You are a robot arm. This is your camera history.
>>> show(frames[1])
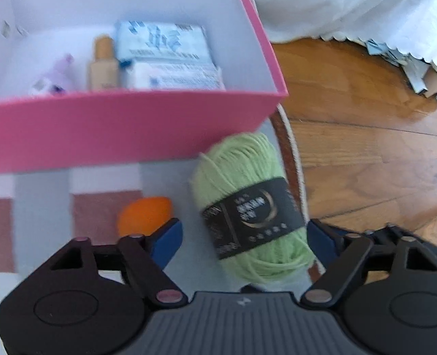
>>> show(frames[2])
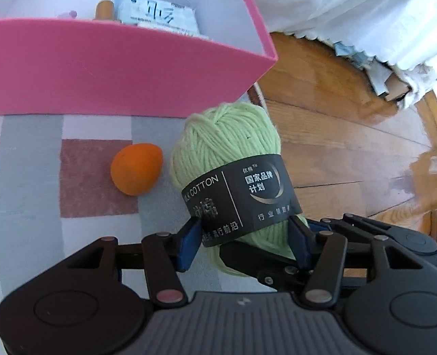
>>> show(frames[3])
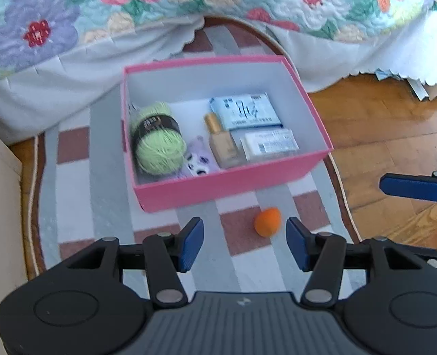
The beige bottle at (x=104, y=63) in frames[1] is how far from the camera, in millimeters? 220 millimetres
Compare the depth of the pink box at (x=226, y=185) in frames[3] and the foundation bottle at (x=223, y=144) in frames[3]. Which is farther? The foundation bottle
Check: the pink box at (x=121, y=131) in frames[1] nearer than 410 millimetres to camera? Yes
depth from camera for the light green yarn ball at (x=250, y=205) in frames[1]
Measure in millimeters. 178 millimetres
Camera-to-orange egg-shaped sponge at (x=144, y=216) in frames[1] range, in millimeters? 188 millimetres
